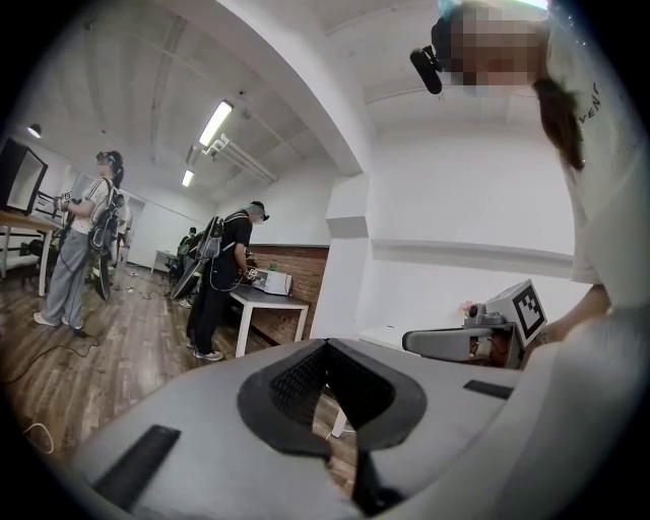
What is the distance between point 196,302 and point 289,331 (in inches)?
45.23

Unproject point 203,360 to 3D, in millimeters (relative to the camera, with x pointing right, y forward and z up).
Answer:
(-1190, 1101, -984)

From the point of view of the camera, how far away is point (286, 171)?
9.251ft

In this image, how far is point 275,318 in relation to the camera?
6.749 ft

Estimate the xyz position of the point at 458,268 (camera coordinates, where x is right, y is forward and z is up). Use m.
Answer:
(1.094, 1.026, -0.074)

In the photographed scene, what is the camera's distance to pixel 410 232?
3.929 ft

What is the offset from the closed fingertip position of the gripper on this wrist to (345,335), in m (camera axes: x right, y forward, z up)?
(0.170, 1.139, -0.611)

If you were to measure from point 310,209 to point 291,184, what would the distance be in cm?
90.1

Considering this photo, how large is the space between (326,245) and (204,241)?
125.1 centimetres

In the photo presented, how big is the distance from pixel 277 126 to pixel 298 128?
0.35 m

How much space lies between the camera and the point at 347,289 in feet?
4.43

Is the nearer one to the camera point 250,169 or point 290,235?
point 290,235

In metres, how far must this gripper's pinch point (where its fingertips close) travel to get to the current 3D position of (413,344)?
0.11

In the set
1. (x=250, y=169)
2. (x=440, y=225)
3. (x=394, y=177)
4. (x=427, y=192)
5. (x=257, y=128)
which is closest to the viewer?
(x=440, y=225)

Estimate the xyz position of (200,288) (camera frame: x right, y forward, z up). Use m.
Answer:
(-1.188, 1.212, -0.280)

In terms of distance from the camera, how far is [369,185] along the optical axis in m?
1.35

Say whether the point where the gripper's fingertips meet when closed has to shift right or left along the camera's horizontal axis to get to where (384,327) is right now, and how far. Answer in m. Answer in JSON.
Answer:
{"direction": "right", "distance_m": 0.458}

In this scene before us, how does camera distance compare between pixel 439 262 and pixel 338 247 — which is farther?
pixel 338 247

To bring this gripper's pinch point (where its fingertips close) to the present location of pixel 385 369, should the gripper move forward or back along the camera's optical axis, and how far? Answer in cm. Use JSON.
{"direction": "back", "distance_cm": 4.8}

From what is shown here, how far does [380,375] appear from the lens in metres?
0.06

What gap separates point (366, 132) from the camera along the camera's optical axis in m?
1.46

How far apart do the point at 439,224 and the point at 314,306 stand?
4.966 ft

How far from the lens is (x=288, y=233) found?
7.137ft

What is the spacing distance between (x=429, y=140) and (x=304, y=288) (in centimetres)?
234.2

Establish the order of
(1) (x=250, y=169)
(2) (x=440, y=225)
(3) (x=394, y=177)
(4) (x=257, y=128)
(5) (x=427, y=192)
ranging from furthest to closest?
(1) (x=250, y=169), (4) (x=257, y=128), (3) (x=394, y=177), (5) (x=427, y=192), (2) (x=440, y=225)

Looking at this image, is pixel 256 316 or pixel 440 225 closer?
pixel 440 225

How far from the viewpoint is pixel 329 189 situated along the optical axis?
6.468 ft
